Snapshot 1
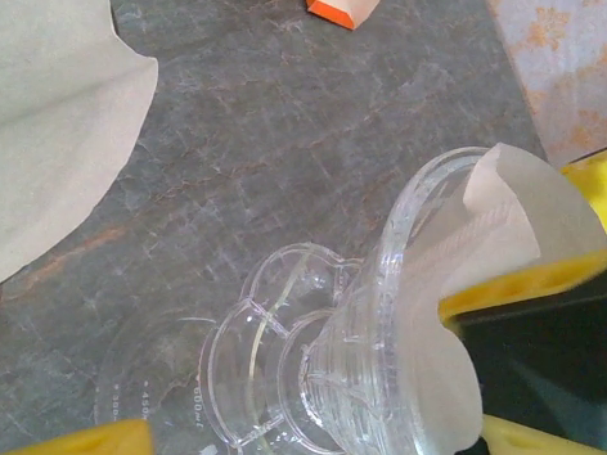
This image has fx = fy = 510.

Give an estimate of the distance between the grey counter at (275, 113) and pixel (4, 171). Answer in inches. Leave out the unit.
11.0
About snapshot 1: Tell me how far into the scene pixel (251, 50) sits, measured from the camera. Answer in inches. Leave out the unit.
14.2
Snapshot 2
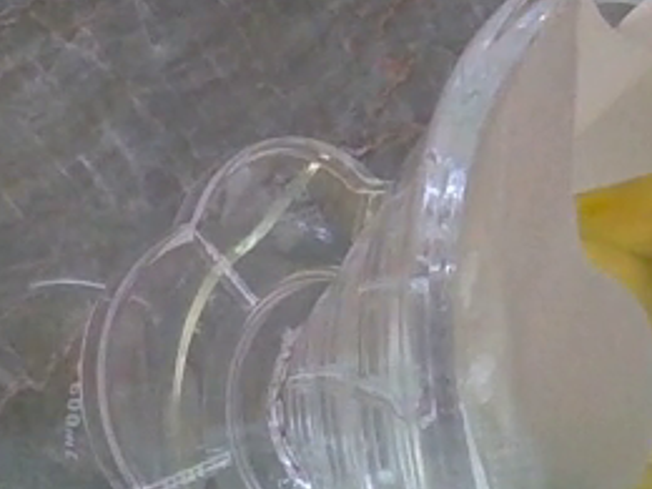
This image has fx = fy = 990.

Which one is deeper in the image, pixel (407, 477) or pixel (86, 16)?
pixel (86, 16)
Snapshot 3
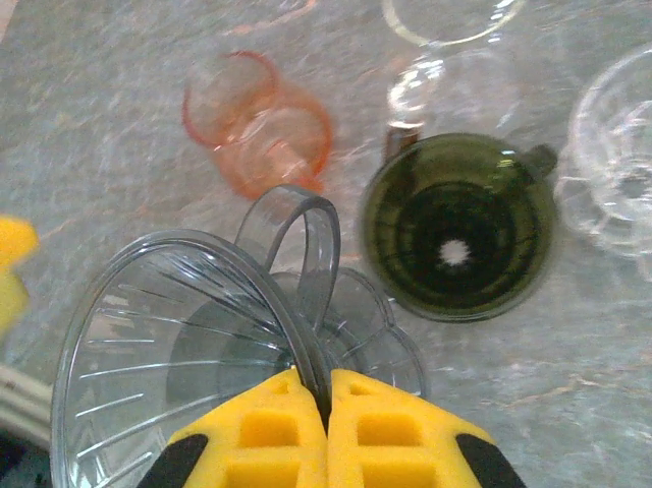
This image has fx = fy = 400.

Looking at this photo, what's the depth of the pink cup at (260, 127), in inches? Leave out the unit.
14.4
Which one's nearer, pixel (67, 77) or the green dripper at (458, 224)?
green dripper at (458, 224)
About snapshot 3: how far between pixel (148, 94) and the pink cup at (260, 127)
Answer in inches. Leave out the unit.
5.9
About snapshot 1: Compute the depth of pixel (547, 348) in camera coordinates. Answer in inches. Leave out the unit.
4.0
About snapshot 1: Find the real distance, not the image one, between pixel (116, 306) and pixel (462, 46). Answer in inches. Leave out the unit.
18.8
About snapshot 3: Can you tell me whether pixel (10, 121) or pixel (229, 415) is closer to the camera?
pixel (229, 415)
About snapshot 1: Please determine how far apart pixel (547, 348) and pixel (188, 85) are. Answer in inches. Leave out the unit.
10.7
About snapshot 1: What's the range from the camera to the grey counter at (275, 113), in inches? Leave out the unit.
14.0
